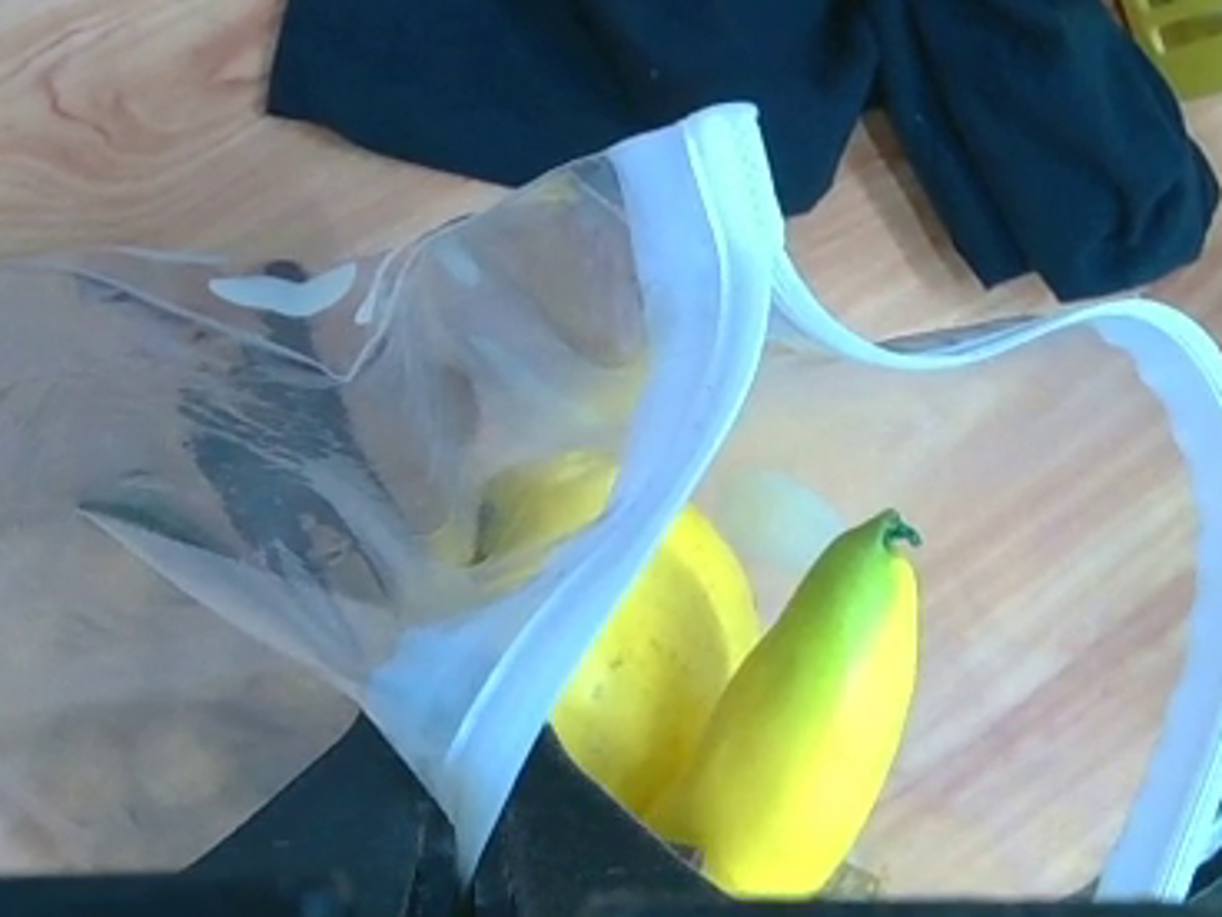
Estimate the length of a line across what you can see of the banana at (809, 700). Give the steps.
True size: about 2.6 cm
Endpoints: (745, 662), (895, 752)
Apparent size = sqrt((895 - 745)^2 + (752 - 662)^2) = 175 px
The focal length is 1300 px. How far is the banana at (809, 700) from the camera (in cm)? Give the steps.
Distance from the camera = focal length * true size / apparent size = 1300 * 2.6 / 175 = 19.3 cm
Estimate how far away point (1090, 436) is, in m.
0.443
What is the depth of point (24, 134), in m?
0.341
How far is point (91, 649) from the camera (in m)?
0.333
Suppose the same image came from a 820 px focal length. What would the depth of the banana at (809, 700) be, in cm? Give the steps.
Distance from the camera = focal length * true size / apparent size = 820 * 2.6 / 175 = 12.2 cm
